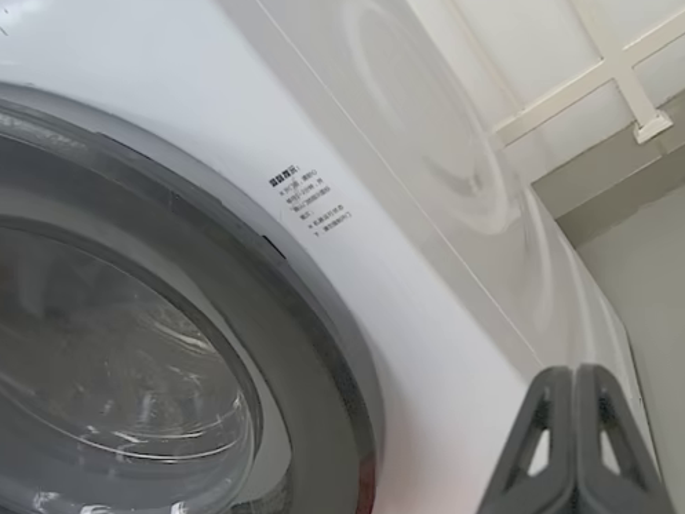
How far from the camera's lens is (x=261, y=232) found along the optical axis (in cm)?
45.4

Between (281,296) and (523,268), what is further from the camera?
(523,268)

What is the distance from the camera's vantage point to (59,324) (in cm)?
59.6

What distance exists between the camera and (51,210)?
0.459m

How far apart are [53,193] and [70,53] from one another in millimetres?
80

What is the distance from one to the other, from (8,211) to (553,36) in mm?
946

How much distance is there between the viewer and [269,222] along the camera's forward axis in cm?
46.3

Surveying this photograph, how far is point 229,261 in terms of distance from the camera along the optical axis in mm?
434

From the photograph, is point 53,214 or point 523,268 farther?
point 523,268

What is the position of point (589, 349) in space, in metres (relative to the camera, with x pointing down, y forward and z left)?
(0.093, 0.640, -0.238)

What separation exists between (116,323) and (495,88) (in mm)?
844

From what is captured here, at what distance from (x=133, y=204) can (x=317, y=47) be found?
0.521ft

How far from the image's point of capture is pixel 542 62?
3.859 feet

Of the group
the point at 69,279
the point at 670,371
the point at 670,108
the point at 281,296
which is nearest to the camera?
the point at 281,296

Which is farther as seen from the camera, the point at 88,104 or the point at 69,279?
the point at 69,279

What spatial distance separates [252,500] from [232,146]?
28.7 centimetres

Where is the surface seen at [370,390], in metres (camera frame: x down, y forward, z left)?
(0.093, 0.484, -0.018)

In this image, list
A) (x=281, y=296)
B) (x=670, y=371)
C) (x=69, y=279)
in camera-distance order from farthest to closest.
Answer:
1. (x=670, y=371)
2. (x=69, y=279)
3. (x=281, y=296)

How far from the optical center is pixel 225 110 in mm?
435

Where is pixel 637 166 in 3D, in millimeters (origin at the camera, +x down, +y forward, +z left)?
(-159, 1082, -490)

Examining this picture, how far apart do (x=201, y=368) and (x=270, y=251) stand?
17.6 centimetres

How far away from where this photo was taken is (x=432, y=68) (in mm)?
681

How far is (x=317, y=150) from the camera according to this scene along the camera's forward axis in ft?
1.421
